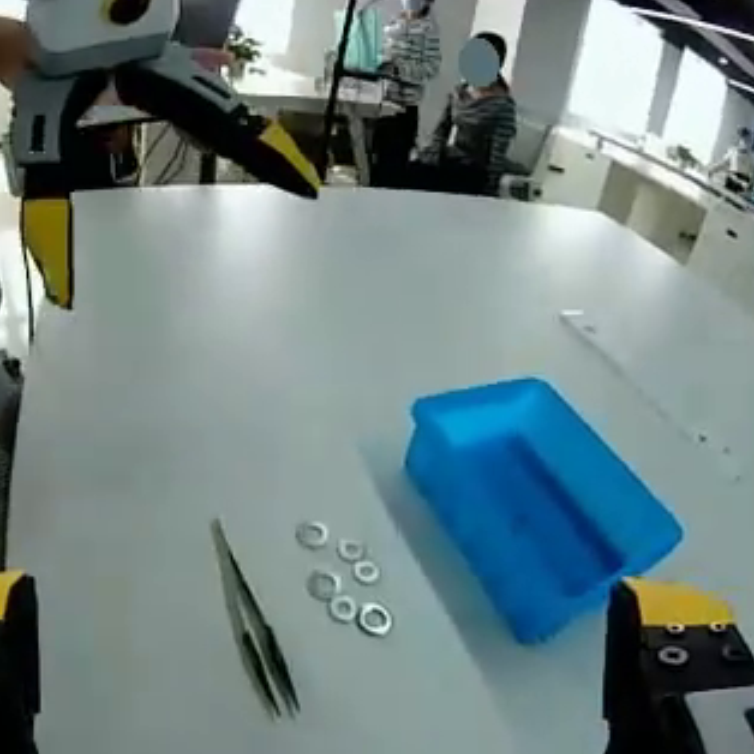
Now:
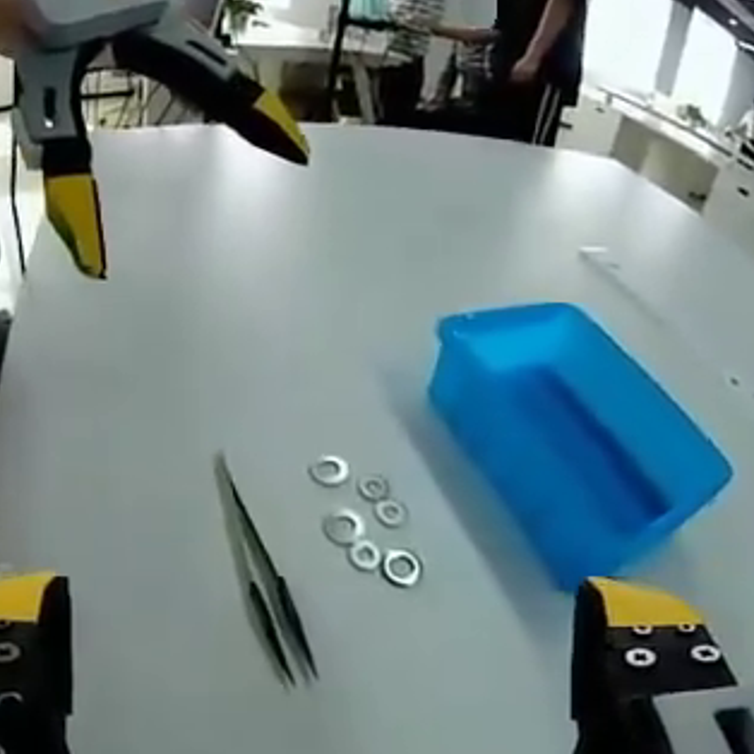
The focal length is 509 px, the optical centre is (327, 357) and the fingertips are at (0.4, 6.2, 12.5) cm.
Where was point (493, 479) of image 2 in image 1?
[460, 543]
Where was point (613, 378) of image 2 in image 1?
[575, 448]
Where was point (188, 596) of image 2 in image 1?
[188, 642]
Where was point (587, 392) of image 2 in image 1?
[552, 460]
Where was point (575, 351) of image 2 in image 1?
[541, 422]
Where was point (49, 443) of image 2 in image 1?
[61, 505]
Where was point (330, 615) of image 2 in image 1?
[311, 660]
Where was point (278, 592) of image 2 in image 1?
[267, 640]
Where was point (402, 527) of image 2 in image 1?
[376, 584]
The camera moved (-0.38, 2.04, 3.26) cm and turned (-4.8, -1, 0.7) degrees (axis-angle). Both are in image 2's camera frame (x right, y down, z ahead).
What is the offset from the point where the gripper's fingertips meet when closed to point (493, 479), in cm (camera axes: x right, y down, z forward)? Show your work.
Match in image 1: (460, 543)
Lens distortion: significant, but it mostly cancels in the depth
Corrected for the turn = (460, 543) rotated by (4.8, 1, -0.7) degrees = (468, 495)
Disparity in x = 468 - 493 = -25 px
Pixels from centre = 468 - 327 = 141 px
Depth = (focal length * move right - pixels from centre * move ahead) / disparity = (509 * (-0.38) - 141 * 3.26) / (-25) = (-193.42 - 459.66) / (-25) = -653.08 / (-25) = 26.1 cm
Right of the camera: about 9.0 cm
Down from the camera: about 6.6 cm
Offset = (right, down, depth) - fingertips = (9.0, 6.6, 26.1) - (0.4, 6.2, 12.5) = (8.6, 0.4, 13.6) cm
If I closed now, would that point be between the fingertips? no
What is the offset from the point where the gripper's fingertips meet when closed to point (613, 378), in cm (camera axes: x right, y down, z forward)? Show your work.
Match in image 1: (575, 448)
Lens distortion: too large to triangulate
Estimated depth: about 29.5 cm
Right of the camera: about 18.7 cm
Down from the camera: about 1.4 cm
Offset = (right, down, depth) - fingertips = (18.7, 1.4, 29.5) - (0.4, 6.2, 12.5) = (18.3, -4.8, 17.0) cm
If I closed now, would that point be between the fingertips? no
